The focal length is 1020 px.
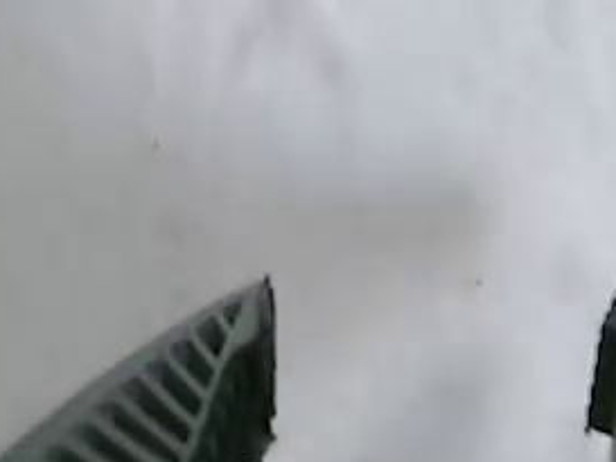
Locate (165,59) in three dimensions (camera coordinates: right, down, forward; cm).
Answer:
(-2.2, -2.7, 15.6)

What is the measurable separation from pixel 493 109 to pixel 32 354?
8.4 cm

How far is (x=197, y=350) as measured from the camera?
11.3 centimetres

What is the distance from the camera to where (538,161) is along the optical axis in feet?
0.480

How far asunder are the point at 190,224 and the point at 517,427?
58 millimetres

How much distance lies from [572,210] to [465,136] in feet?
0.061

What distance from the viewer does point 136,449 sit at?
0.320 ft

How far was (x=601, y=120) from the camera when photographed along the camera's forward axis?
0.144m

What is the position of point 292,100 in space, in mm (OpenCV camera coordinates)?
(-2, -20, 153)

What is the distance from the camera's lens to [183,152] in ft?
0.519

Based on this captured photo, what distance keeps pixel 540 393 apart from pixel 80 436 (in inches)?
3.00

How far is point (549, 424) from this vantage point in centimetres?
15.2

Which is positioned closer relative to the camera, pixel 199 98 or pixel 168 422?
pixel 168 422

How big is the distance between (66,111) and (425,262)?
0.201ft

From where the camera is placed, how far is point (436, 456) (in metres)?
0.157

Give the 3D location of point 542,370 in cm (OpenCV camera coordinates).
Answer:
(3.4, 2.0, 15.1)

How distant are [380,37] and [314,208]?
0.091 feet

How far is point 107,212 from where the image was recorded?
0.533ft

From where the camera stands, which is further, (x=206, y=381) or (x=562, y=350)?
(x=562, y=350)

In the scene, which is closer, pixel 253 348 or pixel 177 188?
pixel 253 348

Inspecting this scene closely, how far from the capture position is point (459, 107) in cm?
14.8
